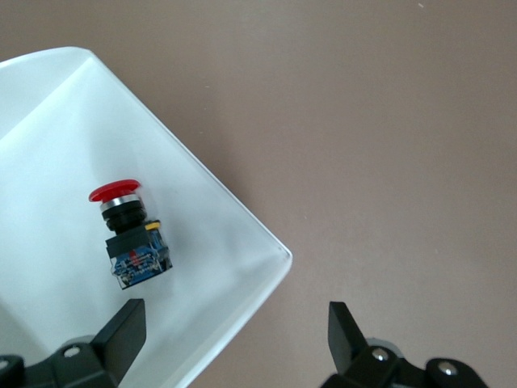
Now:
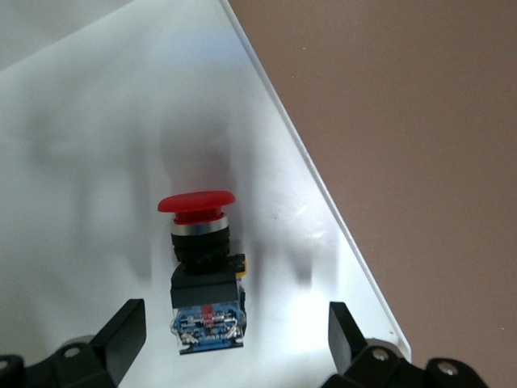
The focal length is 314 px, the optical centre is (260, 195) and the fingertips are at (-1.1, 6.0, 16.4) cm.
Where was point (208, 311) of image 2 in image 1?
[132, 254]
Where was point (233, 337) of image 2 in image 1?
[153, 269]
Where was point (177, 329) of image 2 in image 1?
[116, 272]
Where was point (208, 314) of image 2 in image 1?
[133, 256]
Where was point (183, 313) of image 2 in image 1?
[117, 260]
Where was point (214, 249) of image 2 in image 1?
[129, 214]
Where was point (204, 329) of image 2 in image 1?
[133, 267]
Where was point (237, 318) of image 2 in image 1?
[153, 254]
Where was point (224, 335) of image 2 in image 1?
[147, 268]
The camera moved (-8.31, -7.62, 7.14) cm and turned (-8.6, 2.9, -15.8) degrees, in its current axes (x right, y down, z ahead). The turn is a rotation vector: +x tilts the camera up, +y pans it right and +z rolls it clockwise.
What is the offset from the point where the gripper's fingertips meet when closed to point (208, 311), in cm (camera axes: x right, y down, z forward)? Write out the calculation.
In image 1: (132, 254)
Lens distortion: small
Without the rotation = (132, 254) rotated by (8.6, -2.9, 15.8) degrees = (109, 168)
Shift in y = 168 - 311 = -143 px
Pixels from centre = 168 - 195 = -27 px
Depth = (focal length * move down - pixels from centre * move ahead) / shift = (314 * (-7.62) - (-27) * 7.14) / (-143) = (-2392.68 - (-192.78)) / (-143) = -2199.9 / (-143) = 15.4 cm
Right of the camera = (x - centre x) * depth / focal length = (208 - 260) * 15.4 / 314 = -2.6 cm
Down from the camera = (y - centre y) * depth / focal length = (311 - 195) * 15.4 / 314 = 5.7 cm
Offset = (right, down, depth) - fingertips = (-2.6, 5.7, 15.4) - (-1.1, 6.0, 16.4) = (-1.5, -0.3, -1.0) cm
If I closed now, would that point be between the fingertips? yes
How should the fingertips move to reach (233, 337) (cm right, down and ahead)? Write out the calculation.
In image 1: (153, 269)
Lens distortion: small
Without the rotation = (153, 269) rotated by (8.6, -2.9, 15.8) degrees = (127, 188)
Shift in y = 188 - 337 = -149 px
Pixels from centre = 188 - 195 = -7 px
Depth = (focal length * move down - pixels from centre * move ahead) / shift = (314 * (-7.62) - (-7) * 7.14) / (-149) = (-2392.68 - (-49.98)) / (-149) = -2342.7 / (-149) = 15.7 cm
Right of the camera = (x - centre x) * depth / focal length = (233 - 260) * 15.7 / 314 = -1.3 cm
Down from the camera = (y - centre y) * depth / focal length = (337 - 195) * 15.7 / 314 = 7.1 cm
Offset = (right, down, depth) - fingertips = (-1.3, 7.1, 15.7) - (-1.1, 6.0, 16.4) = (-0.2, 1.1, -0.7) cm
If I closed now, would that point be between the fingertips? maybe
